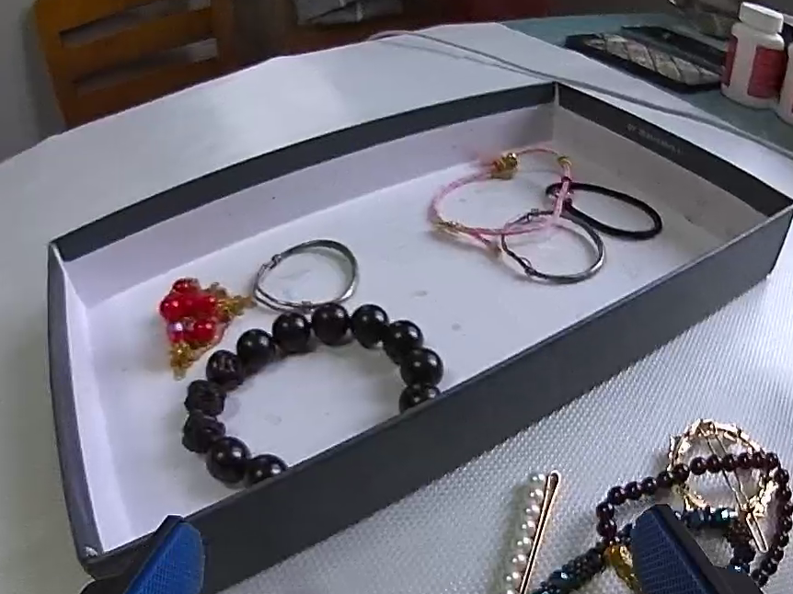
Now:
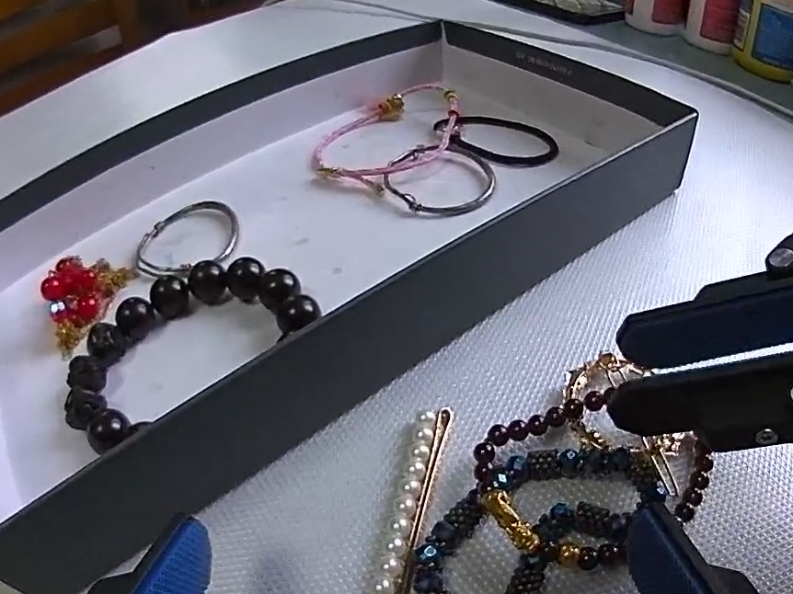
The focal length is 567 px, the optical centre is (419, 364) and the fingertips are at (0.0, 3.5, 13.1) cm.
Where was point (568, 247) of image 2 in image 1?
[672, 326]
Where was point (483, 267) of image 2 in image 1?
[603, 341]
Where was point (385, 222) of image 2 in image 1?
[501, 283]
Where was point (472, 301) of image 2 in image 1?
[588, 371]
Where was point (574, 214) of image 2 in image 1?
[683, 296]
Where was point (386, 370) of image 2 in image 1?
[502, 430]
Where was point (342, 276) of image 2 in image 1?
[461, 333]
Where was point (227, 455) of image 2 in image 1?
[357, 498]
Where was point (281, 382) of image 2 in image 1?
[420, 436]
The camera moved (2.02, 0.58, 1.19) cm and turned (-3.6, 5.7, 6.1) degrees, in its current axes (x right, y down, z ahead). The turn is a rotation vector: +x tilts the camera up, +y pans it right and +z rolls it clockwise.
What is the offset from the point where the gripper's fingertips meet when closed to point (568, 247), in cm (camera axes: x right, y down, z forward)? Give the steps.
Match in image 1: (672, 326)
Lens distortion: too large to triangulate
Depth ≈ 19.2 cm
Right of the camera ≈ 5.2 cm
Down from the camera ≈ -4.1 cm
From the fingertips = (right, down, depth) - fingertips = (5.2, -4.1, 19.2) - (0.0, 3.5, 13.1) = (5.2, -7.6, 6.1) cm
Between the fingers? no
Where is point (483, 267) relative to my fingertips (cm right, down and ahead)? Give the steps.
Match in image 1: (603, 341)
Lens distortion: too large to triangulate
Depth ≈ 16.3 cm
Right of the camera = (x - centre x) · depth / focal length = (483 - 419) · 16.3 / 567 = 1.8 cm
Down from the camera = (y - centre y) · depth / focal length = (267 - 364) · 16.3 / 567 = -2.8 cm
From the fingertips = (right, down, depth) - fingertips = (1.8, -2.8, 16.3) - (0.0, 3.5, 13.1) = (1.8, -6.3, 3.2) cm
Between the fingers? no
